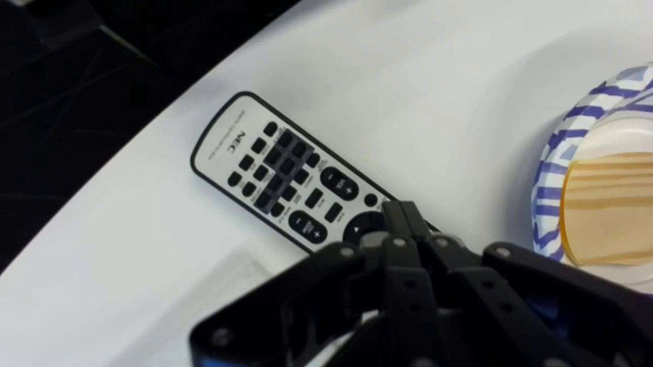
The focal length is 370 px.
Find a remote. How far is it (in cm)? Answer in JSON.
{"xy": [259, 158], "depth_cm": 18.8}
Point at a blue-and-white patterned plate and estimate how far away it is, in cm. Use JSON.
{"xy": [622, 96], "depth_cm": 18.3}
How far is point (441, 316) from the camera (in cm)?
9.0
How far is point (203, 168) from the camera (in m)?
0.186
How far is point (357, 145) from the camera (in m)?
0.213
